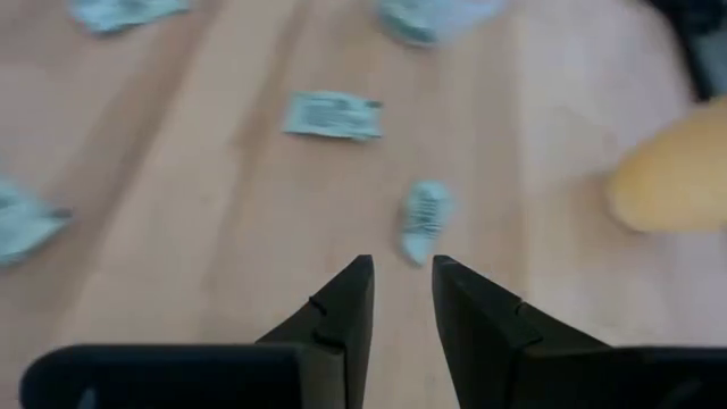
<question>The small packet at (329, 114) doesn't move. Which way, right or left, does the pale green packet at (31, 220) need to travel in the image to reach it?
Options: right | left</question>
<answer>right</answer>
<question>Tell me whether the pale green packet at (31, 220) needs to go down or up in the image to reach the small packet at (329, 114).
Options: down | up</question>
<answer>up</answer>
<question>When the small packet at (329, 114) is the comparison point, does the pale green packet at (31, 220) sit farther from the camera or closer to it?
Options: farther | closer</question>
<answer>closer</answer>
